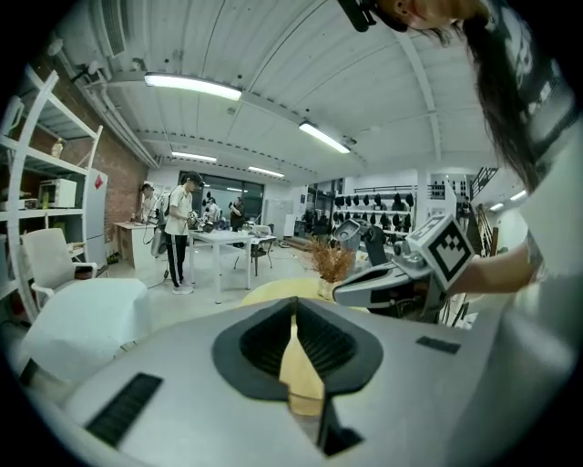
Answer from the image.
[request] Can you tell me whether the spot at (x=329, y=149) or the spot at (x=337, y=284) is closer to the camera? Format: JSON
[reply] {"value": "spot at (x=337, y=284)"}
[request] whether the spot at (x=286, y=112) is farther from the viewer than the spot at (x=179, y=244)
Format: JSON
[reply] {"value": true}
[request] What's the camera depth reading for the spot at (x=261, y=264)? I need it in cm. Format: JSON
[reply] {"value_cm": 293}
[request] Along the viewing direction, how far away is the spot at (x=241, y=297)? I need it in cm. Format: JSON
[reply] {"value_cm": 160}
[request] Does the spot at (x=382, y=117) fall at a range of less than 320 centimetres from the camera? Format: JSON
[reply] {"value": true}
